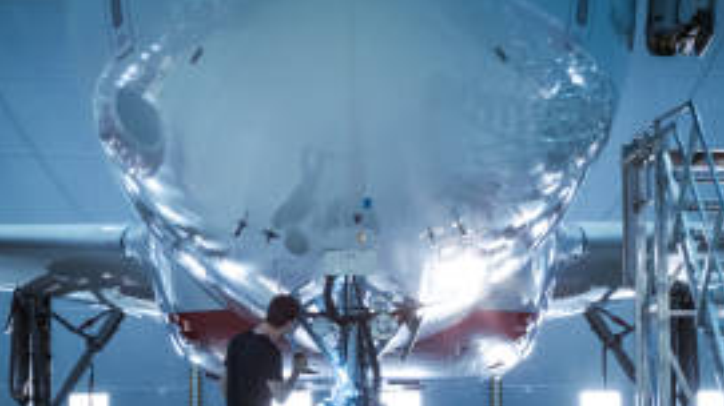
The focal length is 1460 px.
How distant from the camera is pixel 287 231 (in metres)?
5.57

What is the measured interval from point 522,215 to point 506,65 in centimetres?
87

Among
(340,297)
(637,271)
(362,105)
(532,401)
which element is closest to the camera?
(362,105)

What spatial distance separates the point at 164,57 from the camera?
5.32 metres

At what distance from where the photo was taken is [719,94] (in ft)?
56.9

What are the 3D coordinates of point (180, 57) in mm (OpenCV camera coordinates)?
(-654, -524, 5251)

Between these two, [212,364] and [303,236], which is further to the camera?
[212,364]

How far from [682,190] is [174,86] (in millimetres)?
2566

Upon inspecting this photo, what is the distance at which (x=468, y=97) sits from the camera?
516 centimetres

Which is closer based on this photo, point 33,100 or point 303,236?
point 303,236

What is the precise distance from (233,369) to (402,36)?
1881 millimetres

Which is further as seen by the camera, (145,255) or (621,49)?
(145,255)

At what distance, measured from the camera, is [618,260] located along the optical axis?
31.2 feet

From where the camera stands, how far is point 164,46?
531 cm

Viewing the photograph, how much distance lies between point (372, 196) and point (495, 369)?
166 inches

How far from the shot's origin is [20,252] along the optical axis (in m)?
9.78

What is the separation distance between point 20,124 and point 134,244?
28.1 ft

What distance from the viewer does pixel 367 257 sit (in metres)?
5.59

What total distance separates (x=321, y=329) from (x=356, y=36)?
6.16ft

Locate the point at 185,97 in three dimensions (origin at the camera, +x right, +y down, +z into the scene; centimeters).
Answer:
(-64, -38, 530)

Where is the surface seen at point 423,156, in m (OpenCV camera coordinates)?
(0.22, -0.17, 5.22)

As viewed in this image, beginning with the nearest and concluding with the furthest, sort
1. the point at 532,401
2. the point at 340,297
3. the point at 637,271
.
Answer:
the point at 340,297, the point at 637,271, the point at 532,401

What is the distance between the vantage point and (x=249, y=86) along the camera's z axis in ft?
16.7
